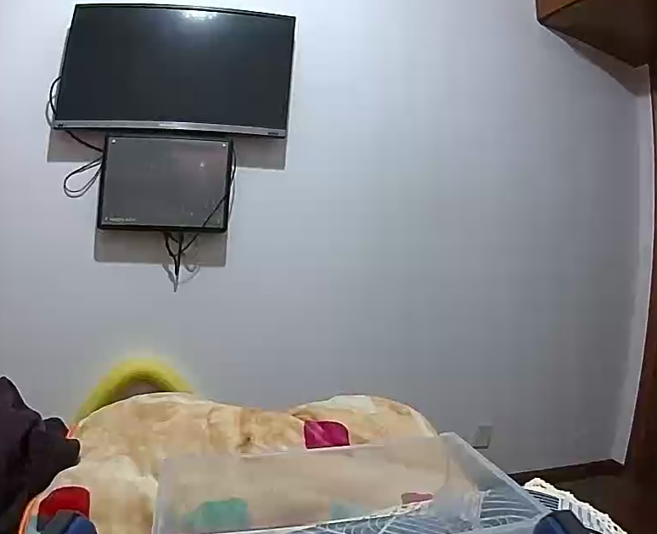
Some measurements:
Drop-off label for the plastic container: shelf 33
Question: What's the distance to the spot near (249, 430) from the camera position?
Answer: roughly 2.8 feet

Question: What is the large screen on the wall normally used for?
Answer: It is normally used for watching shows or viewing images.

Question: what is distance of the spot at (355, 139) to the camera
Answer: roughly 5.9 feet

Question: Which is farther out, the spot at (58, 211) or the spot at (441, 138)?
Answer: the spot at (441, 138)

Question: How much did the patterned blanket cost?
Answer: Can't tell from the photo.

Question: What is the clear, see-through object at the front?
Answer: It is a transparent plastic container.

Question: How much distance separates the camera from the spot at (353, 221)?
Answer: roughly 5.9 feet

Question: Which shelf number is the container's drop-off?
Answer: Shelf 33

